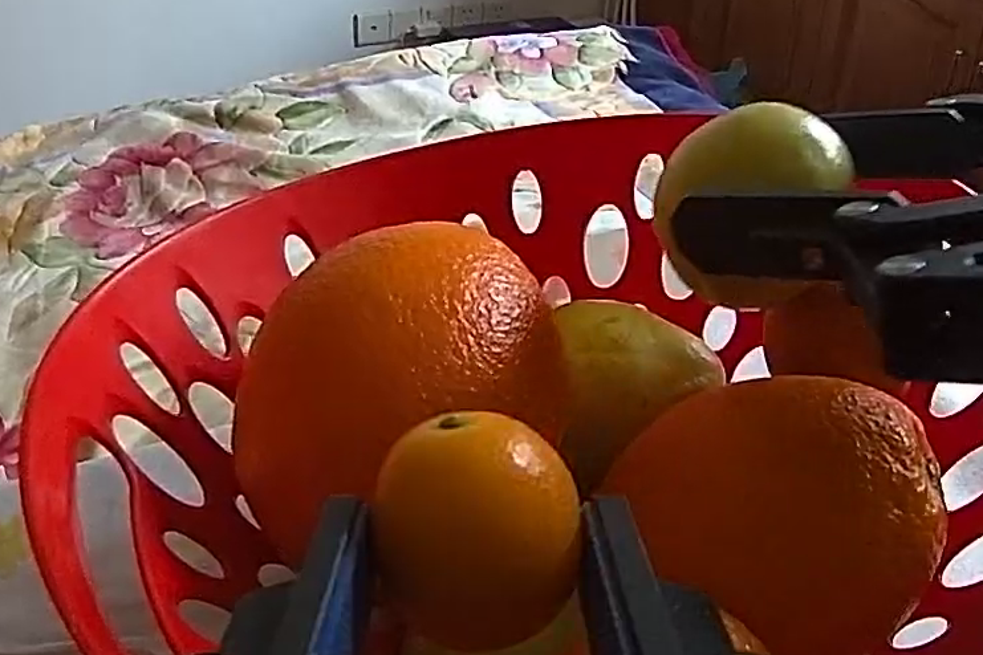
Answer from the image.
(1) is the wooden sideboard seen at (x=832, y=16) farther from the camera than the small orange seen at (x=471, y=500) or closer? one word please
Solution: farther
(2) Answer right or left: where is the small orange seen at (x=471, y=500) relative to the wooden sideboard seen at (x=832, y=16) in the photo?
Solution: left
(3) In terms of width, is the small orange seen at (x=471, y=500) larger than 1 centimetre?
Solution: yep
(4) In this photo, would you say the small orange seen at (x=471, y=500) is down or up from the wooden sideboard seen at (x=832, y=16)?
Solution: down
